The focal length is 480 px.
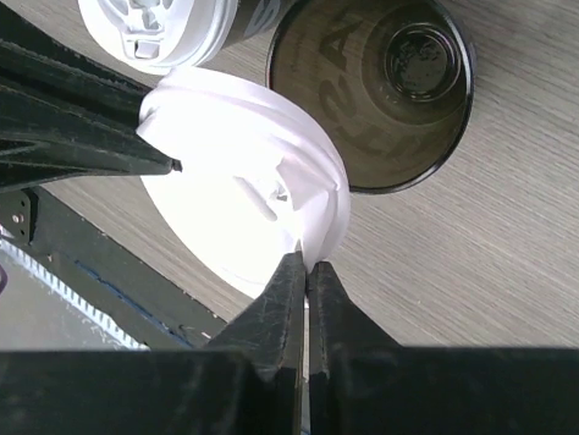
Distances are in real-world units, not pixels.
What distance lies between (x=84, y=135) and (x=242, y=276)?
71mm

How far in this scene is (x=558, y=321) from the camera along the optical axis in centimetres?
28.2

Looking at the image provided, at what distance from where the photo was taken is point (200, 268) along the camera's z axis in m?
0.422

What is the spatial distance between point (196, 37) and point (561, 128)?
0.189 m

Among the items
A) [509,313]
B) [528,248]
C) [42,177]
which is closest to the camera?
[42,177]

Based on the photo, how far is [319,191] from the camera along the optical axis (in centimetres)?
12.1

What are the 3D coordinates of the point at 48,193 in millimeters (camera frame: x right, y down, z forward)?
(-242, -24, 491)

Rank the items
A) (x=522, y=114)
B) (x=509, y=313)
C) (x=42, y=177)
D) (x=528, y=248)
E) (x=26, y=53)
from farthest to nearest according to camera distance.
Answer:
(x=509, y=313) → (x=528, y=248) → (x=522, y=114) → (x=42, y=177) → (x=26, y=53)

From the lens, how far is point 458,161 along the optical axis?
0.902ft

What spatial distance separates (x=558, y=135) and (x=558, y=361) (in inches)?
9.82

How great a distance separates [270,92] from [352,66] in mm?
154

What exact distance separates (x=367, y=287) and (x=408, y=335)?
0.150 ft

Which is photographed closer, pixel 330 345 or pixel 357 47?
pixel 330 345

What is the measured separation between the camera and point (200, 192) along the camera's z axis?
15.9cm

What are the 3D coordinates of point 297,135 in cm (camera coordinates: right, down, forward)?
(0.2, -2.0, 11.7)

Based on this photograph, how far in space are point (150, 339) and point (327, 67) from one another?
36.5 centimetres

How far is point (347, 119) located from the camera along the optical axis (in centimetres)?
25.3

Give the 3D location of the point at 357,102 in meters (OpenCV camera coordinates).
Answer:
(0.038, -0.065, 0.266)

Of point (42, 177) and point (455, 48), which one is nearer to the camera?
point (42, 177)

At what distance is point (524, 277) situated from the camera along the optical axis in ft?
0.923

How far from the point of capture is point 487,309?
0.302 metres

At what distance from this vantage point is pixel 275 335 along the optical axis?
8.5 centimetres
